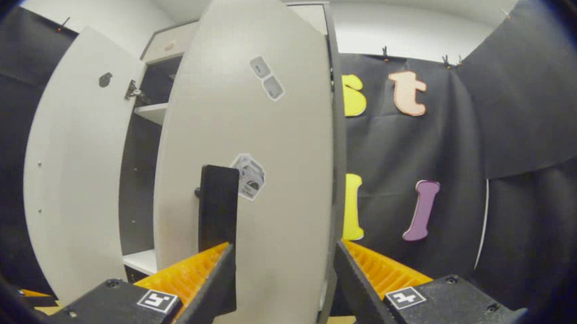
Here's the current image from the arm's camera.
Operator: I'd like the distance from the camera to the spot at pixel [323, 60]. (Unit: metres)
Robot: About 0.349 m.
Operator: Looking at this photo, is the spot at pixel [151, 207] or the spot at pixel [183, 45] farther from where the picture was taken?
Robot: Probably the spot at pixel [151, 207].
Operator: What distance is there between the spot at pixel [183, 45] and the spot at pixel [151, 207]? (Unit: metres)
Robot: approx 0.524 m
Operator: In this image, is the spot at pixel [111, 129] over 0.2 m away from the camera?
Robot: yes
Operator: Please tell me the depth of the spot at pixel [392, 289] as seen from the camera. (Unit: metres)
Robot: It's roughly 0.078 m from the lens.
Operator: how far apart the spot at pixel [352, 273] and the spot at pixel [323, 60]
(Unit: metres)
Robot: roughly 0.374 m
Operator: Using depth, how far is the spot at pixel [111, 129] from the spot at pixel [457, 164]? (Unit: metres)
Robot: The distance is about 1.161 m.
